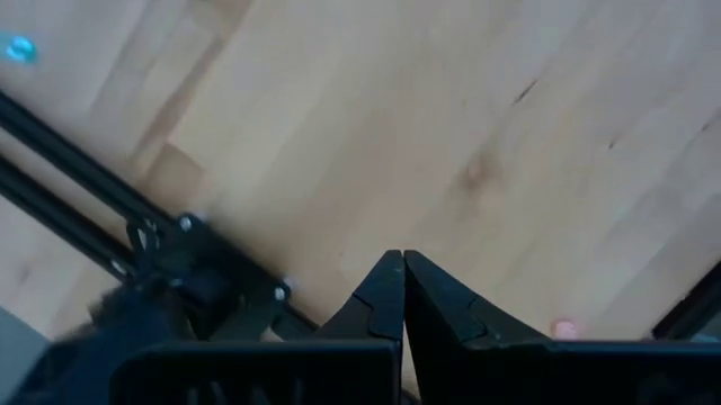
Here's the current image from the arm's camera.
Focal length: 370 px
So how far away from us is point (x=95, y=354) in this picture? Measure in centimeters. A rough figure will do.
20

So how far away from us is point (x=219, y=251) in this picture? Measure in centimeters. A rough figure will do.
33

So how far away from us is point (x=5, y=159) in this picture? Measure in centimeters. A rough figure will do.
35

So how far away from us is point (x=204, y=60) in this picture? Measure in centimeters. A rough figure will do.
33

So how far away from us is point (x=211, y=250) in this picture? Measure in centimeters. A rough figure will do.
33

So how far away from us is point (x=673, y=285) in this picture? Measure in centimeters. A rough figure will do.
33

